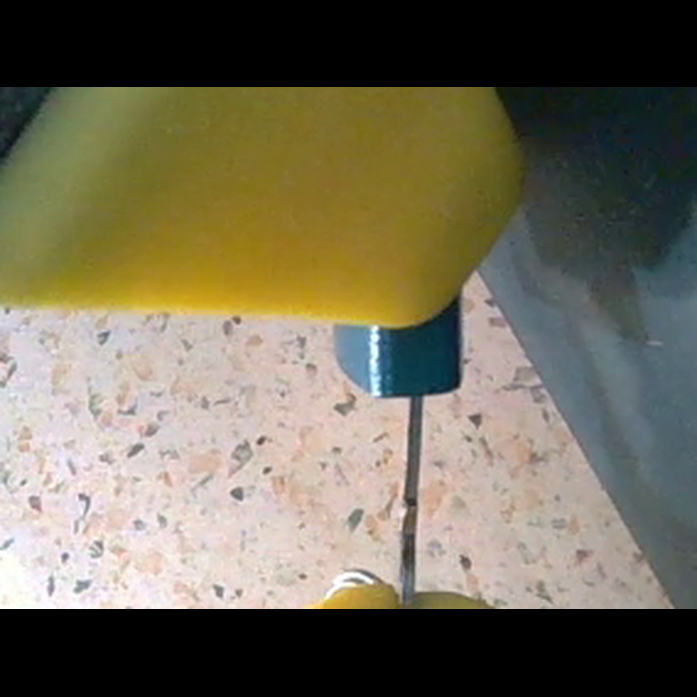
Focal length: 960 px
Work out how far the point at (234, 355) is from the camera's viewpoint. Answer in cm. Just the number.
15.7
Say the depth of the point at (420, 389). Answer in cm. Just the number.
8.8
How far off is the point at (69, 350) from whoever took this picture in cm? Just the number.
16.6
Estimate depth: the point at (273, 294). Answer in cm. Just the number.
6.2
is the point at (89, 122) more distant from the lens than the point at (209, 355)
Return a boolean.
False
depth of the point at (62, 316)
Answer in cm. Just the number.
16.8
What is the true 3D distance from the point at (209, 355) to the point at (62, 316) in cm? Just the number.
2.9
